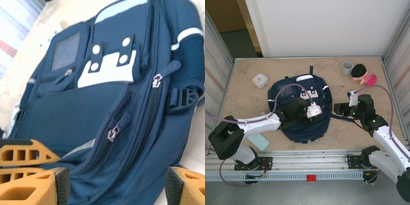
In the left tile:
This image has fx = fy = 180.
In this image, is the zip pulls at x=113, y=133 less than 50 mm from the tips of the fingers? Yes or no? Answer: No.
